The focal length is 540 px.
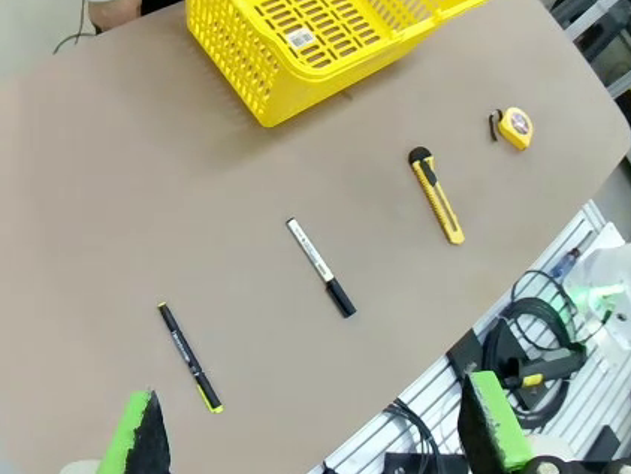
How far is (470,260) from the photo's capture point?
736 millimetres

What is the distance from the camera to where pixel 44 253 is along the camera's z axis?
54.2 cm

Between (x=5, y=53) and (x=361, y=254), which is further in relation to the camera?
(x=5, y=53)

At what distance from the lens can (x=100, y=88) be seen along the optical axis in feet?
2.025

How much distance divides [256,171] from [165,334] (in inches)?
8.95

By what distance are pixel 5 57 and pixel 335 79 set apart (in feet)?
4.603

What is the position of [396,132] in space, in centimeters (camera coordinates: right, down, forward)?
(11.6, -14.7, 75.1)

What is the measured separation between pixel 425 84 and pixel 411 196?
19.5 centimetres

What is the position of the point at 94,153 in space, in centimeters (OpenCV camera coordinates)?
(-25.8, -9.8, 59.3)

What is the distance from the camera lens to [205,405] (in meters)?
0.560

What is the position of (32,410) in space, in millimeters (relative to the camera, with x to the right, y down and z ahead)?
(-293, 184, 492)

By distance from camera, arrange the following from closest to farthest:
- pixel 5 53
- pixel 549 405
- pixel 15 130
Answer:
pixel 15 130
pixel 549 405
pixel 5 53

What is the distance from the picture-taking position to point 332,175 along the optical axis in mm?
695

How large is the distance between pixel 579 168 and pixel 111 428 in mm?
838

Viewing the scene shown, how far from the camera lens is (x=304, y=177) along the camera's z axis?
26.79 inches

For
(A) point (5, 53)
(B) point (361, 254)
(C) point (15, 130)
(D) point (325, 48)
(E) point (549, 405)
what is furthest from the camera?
(A) point (5, 53)

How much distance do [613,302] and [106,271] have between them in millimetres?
875

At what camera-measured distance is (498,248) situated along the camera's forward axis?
0.760m

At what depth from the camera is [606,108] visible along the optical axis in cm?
97.3

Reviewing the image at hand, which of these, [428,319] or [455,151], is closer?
[428,319]

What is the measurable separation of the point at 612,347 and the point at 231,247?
77.9 centimetres

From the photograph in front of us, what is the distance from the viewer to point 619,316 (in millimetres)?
917

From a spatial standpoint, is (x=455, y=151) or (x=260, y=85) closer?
(x=260, y=85)
